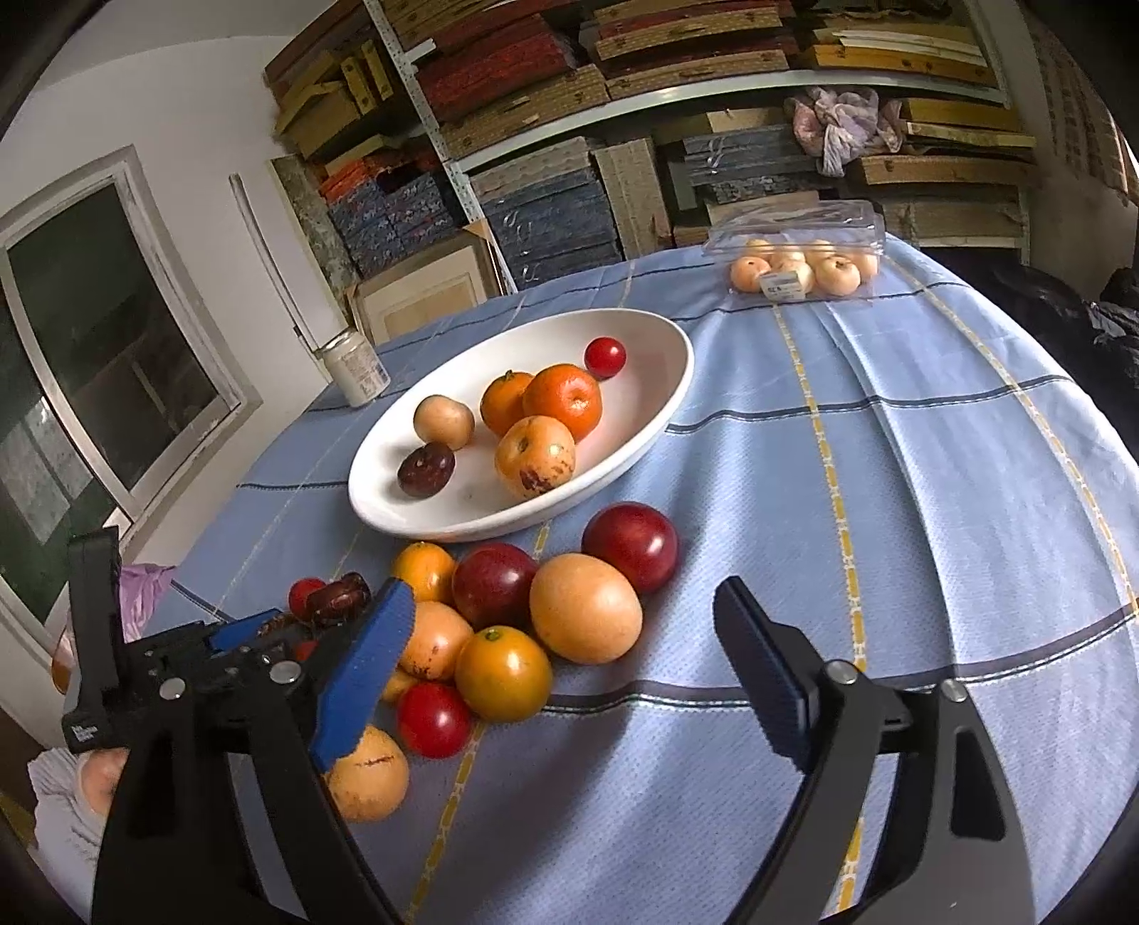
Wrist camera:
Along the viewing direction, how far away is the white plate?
From the lens, the white plate is about 11 in away.
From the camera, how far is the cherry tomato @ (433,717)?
The range from the camera to the cherry tomato @ (433,717) is 6 in.
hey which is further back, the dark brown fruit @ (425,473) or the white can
Checking the dark brown fruit @ (425,473) against the white can, the farther from the camera turns out to be the white can.
